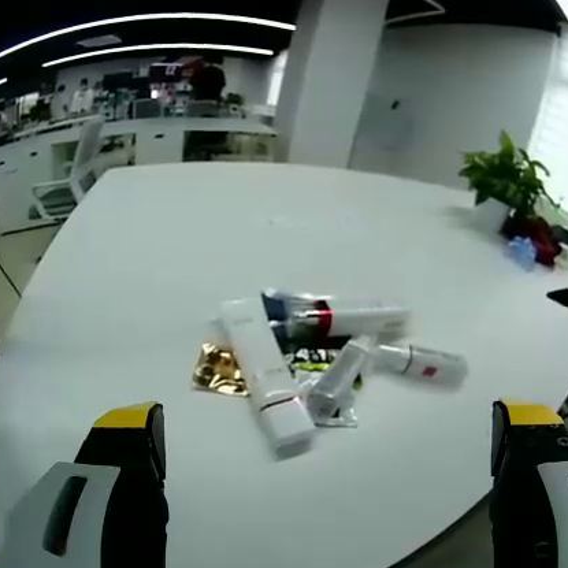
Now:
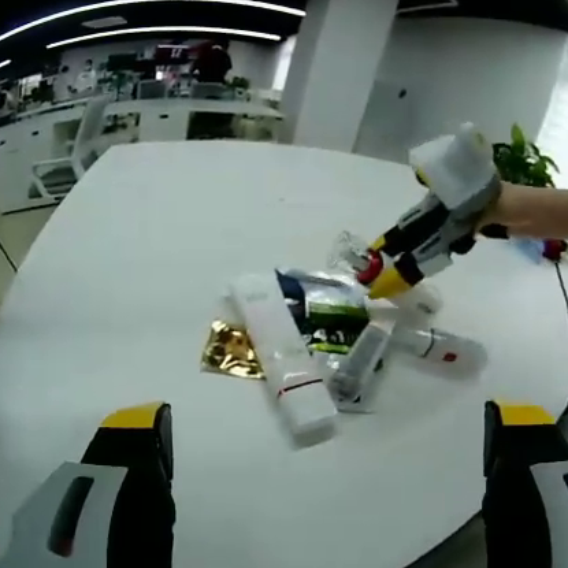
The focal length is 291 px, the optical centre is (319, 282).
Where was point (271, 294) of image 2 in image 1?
[256, 317]
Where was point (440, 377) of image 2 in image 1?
[420, 391]
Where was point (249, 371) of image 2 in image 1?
[236, 389]
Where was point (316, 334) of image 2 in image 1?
[299, 353]
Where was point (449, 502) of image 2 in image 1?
[426, 511]
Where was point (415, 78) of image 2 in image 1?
[407, 88]
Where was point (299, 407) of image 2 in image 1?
[278, 422]
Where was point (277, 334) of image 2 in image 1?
[259, 355]
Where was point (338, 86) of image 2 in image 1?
[330, 100]
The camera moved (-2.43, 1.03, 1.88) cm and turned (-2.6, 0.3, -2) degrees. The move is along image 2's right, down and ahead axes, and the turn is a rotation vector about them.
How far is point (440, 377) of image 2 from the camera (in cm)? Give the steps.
In image 1: (420, 391)
Lens distortion: too large to triangulate
Estimated depth ≈ 29.8 cm
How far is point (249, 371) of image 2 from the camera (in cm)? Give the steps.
In image 1: (236, 389)
Lens distortion: too large to triangulate
Estimated depth ≈ 25.4 cm
